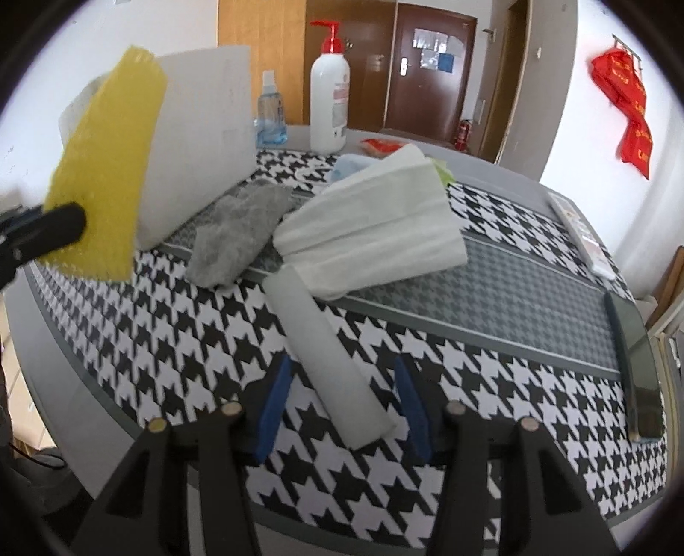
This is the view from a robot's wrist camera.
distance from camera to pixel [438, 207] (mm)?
144 mm

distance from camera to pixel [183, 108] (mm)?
146 mm

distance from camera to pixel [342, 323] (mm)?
149 mm

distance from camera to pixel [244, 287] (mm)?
163 mm

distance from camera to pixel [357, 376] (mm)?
118 mm

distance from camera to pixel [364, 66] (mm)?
1699 mm

